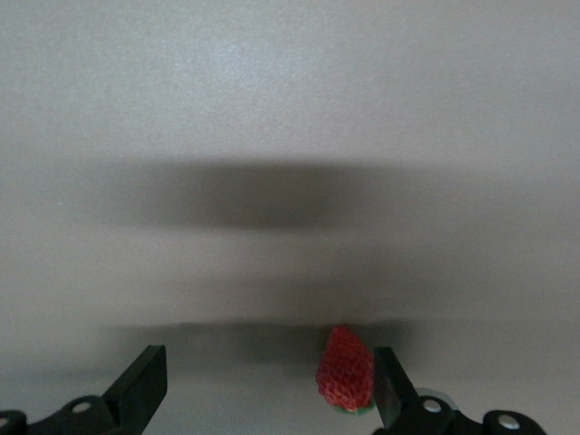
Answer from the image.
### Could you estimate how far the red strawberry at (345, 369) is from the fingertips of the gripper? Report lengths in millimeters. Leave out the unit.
35

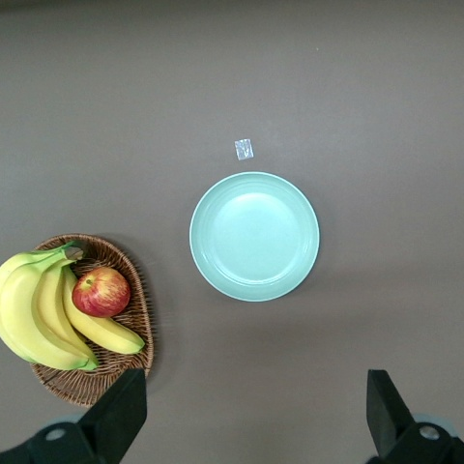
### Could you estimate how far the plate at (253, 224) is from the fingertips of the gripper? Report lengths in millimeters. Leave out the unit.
429

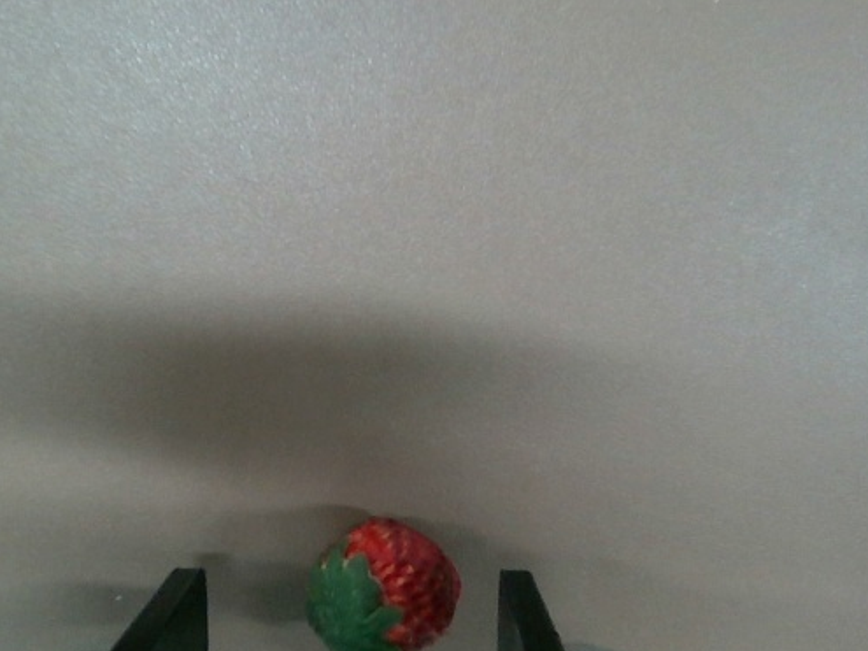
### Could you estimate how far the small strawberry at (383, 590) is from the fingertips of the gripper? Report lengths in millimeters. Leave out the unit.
25

